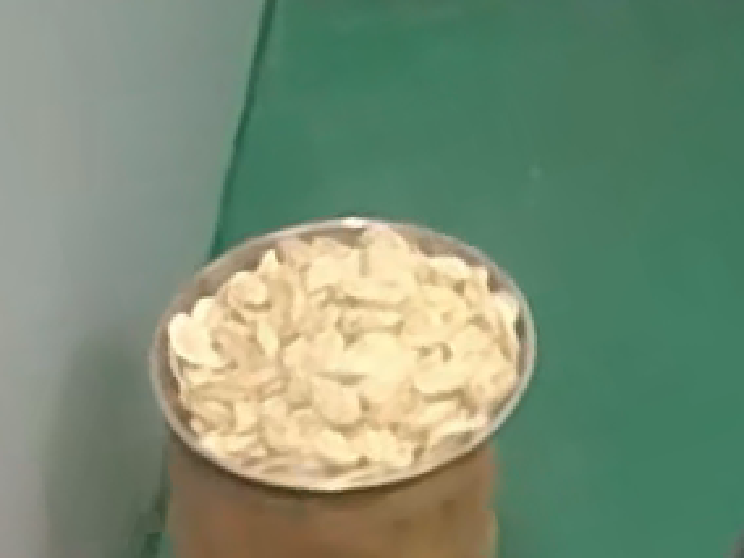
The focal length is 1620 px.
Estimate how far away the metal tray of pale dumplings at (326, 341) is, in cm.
134.5
